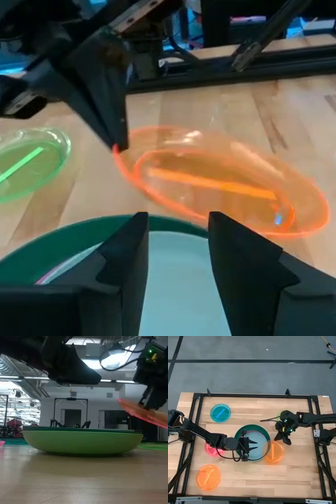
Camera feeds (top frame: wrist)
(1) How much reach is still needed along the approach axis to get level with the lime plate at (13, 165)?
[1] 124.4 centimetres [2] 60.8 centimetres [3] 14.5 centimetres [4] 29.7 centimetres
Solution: [4]
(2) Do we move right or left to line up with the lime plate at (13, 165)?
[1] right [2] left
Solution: [2]
